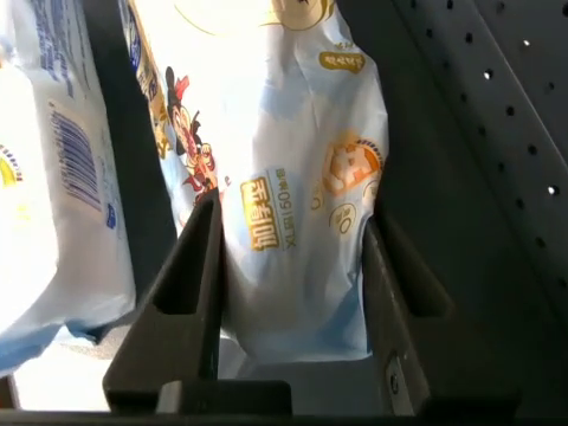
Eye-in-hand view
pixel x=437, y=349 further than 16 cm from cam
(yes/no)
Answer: No
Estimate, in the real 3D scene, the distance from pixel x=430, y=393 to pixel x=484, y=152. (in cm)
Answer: 21.7 cm
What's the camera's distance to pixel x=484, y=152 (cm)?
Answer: 25.1 cm
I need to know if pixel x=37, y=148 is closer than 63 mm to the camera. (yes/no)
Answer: No
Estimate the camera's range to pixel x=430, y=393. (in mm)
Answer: 71 mm
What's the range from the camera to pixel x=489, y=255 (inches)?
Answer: 9.7 in
